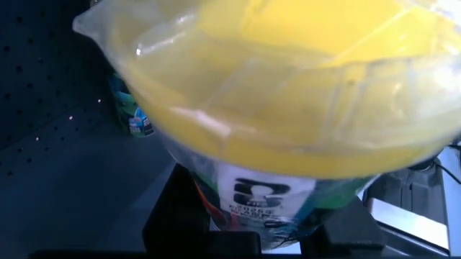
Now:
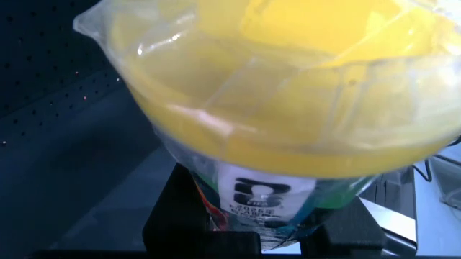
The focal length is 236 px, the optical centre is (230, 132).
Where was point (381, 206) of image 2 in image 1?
[406, 210]
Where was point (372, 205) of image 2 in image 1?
[396, 209]
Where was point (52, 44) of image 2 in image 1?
[72, 59]
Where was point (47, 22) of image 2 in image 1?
[66, 39]
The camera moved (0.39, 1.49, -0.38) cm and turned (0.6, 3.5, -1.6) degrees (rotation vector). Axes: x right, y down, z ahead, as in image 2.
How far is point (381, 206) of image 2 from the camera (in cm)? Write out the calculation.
Same point in image 1: (406, 210)
Lens distortion: small
With the camera's turn undone = (406, 210) rotated by (-0.6, -3.5, 1.6) degrees = (383, 214)
Disparity in y = 214 - 206 = 8 px, too small to triangulate
Depth ~ 45.1 cm
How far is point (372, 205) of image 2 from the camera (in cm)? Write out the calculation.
Same point in image 1: (396, 209)
Lens distortion: small
With the camera's turn undone = (396, 209) rotated by (-0.6, -3.5, 1.6) degrees = (374, 213)
Disparity in y = 213 - 205 = 8 px, too small to triangulate
Depth ~ 44.7 cm
